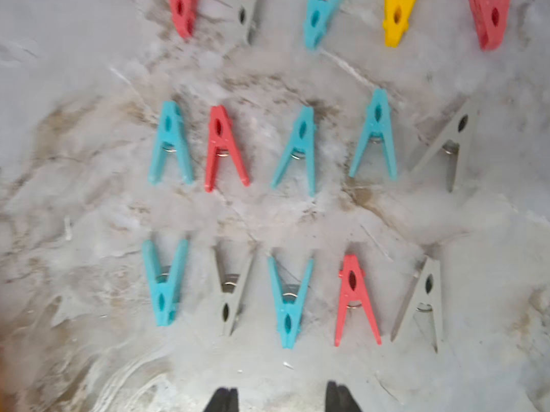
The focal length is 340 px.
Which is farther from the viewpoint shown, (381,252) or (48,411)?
(48,411)

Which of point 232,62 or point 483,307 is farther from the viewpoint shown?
point 232,62

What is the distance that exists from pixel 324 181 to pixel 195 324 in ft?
0.425

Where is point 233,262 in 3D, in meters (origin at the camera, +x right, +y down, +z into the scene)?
(-0.028, 0.037, 0.241)

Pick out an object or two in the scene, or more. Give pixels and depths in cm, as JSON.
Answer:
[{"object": "pegs", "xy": [304, 148], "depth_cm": 22.6}]

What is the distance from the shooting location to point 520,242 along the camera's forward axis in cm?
21.5

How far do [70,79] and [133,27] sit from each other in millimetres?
62

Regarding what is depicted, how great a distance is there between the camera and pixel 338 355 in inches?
8.94

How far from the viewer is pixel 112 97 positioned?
261 millimetres

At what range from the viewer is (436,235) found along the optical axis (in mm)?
223

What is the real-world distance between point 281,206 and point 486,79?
0.514ft

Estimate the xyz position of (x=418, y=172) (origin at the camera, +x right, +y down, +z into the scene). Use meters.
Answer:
(0.096, -0.021, 0.227)

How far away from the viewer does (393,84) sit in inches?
9.13

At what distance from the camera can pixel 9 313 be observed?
0.263 metres

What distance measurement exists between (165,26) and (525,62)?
0.250 metres

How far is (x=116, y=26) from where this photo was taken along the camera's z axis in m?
0.264

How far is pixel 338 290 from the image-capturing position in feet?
0.753

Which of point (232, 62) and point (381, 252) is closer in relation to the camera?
point (381, 252)
